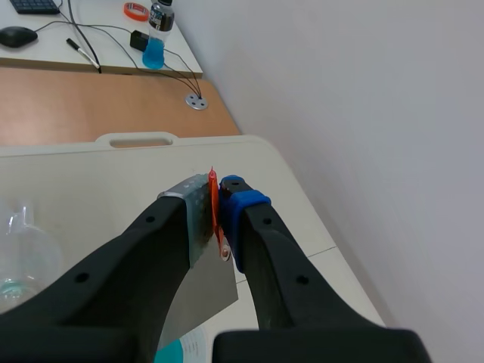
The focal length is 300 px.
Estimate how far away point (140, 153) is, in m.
0.472
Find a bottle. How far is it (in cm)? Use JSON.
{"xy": [162, 15], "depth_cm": 82.7}
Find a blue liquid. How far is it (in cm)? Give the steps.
Pixel: (153, 57)
Edges: (151, 68), (158, 39)
Size in the image = sqrt((158 - 151)^2 + (68 - 39)^2) = 30 px
Physical size: about 9.0 cm
Distance = focal length * physical size / size in the image = 300 * 9.0 / 30 = 90.0 cm
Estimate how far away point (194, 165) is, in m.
0.503
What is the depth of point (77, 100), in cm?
76.2
